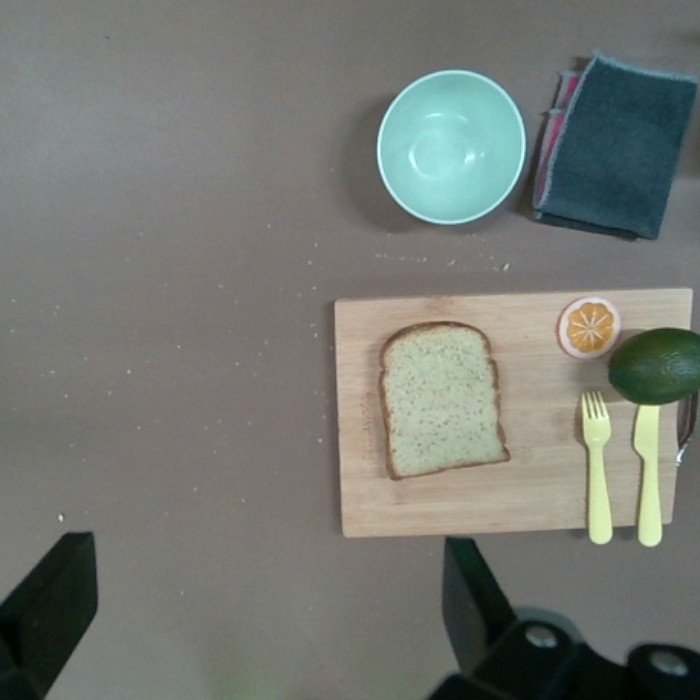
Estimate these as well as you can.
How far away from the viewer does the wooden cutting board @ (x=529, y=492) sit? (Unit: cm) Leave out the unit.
57.9
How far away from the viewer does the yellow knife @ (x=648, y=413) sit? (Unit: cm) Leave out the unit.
55.6
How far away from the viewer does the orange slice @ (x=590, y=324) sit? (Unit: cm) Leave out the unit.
54.0
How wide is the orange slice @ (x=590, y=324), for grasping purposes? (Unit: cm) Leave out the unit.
5.8
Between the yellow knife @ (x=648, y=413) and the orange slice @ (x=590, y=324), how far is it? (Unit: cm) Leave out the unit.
10.6
